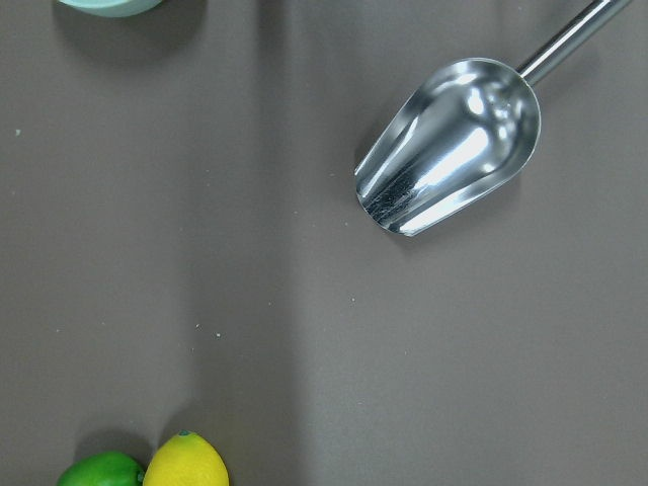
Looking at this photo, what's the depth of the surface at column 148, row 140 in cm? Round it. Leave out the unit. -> 40
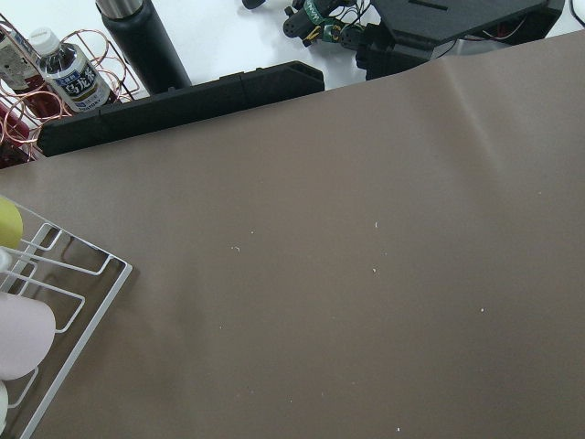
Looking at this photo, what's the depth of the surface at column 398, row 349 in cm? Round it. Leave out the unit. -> 44
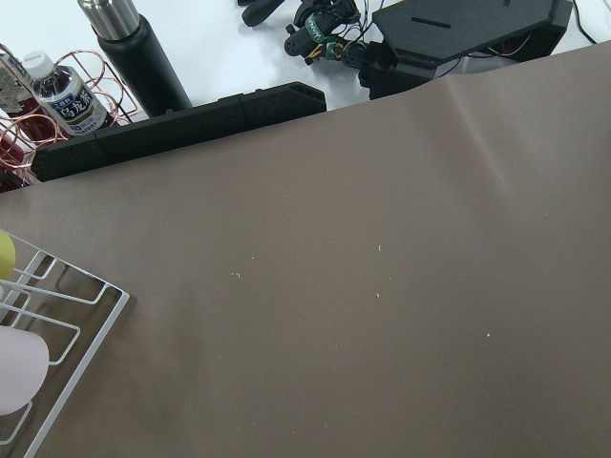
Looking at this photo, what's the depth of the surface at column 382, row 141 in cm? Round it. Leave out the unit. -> 56
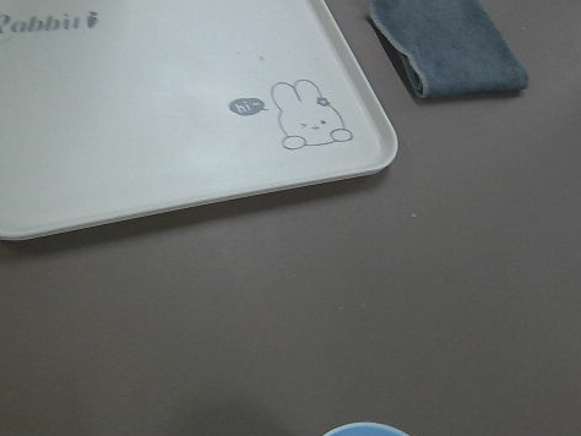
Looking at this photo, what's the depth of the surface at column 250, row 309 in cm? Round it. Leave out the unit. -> 35
